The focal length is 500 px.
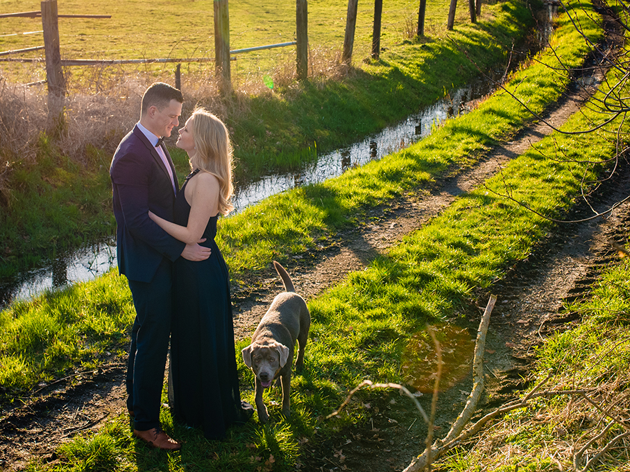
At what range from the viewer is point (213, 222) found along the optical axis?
3.85 m

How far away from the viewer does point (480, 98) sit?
1699 centimetres

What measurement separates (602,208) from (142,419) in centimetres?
790

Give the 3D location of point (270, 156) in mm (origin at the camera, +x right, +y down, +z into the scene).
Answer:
(-1054, -1863, 11874)

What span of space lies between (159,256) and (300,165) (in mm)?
8572

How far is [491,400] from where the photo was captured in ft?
15.4

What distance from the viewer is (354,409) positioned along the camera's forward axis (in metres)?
4.57

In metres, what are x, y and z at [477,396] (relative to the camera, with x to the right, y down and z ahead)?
(0.84, 0.83, 2.61)

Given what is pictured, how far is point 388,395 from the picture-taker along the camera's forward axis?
4786 millimetres

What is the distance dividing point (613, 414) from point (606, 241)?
447cm

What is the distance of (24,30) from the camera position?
22.5 metres

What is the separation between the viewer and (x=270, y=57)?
1870cm

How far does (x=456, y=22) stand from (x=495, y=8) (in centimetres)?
520

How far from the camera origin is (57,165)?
31.1 ft

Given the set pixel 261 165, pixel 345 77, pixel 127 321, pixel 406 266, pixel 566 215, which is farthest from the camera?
pixel 345 77

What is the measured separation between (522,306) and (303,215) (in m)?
3.80

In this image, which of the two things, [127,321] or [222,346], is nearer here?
[222,346]

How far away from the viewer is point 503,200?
8.69 m

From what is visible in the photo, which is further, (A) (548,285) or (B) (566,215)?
(B) (566,215)

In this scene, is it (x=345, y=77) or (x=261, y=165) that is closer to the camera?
(x=261, y=165)

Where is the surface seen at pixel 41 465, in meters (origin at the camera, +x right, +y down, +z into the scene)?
(-2.05, 1.72, 3.78)

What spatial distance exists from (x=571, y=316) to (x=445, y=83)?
14.0m

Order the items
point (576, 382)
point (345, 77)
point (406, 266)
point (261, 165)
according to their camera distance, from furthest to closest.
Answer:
point (345, 77)
point (261, 165)
point (406, 266)
point (576, 382)
